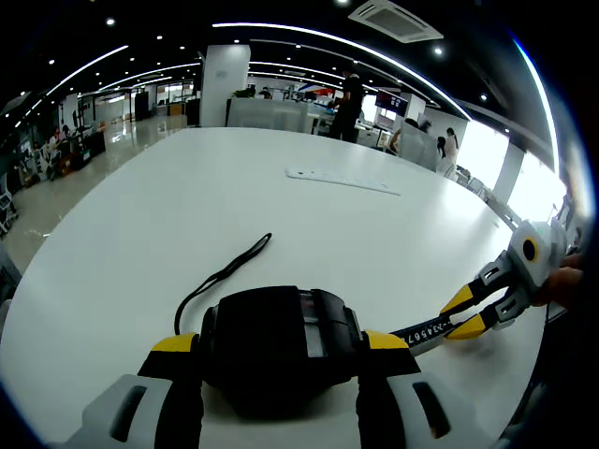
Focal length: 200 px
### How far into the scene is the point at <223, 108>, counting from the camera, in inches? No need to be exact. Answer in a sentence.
From where the picture was taken, the point at <223, 108> is about 147 inches away.

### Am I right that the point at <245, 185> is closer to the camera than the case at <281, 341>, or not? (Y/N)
N

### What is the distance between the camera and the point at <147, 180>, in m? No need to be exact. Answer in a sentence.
Relative to the camera, the point at <147, 180> sits at a depth of 0.31 meters.

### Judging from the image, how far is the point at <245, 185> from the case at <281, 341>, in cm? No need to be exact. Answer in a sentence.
A string stretched from the point at <245, 185> to the case at <281, 341> would measure 31 centimeters.

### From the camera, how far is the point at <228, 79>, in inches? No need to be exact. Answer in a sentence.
The distance between the lens and the point at <228, 79> is 131 inches.

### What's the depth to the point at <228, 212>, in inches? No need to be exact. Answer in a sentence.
The point at <228, 212> is at a depth of 11 inches.

